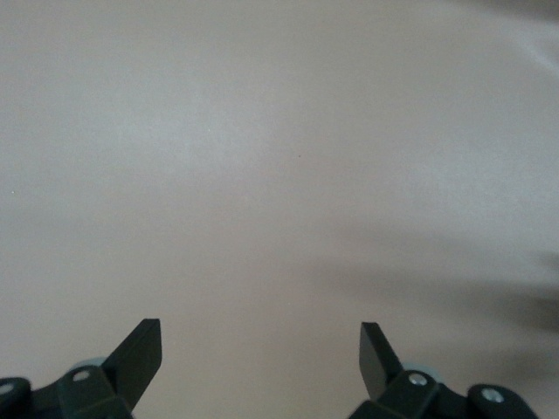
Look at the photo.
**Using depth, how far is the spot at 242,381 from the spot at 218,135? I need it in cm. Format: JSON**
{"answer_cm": 46.8}

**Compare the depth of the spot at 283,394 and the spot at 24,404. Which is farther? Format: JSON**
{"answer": "spot at 283,394"}

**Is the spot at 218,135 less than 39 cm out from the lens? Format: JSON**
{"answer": false}

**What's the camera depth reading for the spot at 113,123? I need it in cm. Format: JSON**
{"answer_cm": 60.6}

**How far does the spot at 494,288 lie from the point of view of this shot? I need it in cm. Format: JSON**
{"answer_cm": 62.3}

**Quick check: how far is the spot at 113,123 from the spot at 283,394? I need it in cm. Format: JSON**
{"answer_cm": 59.8}

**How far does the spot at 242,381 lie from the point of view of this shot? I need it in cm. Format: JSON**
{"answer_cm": 65.1}

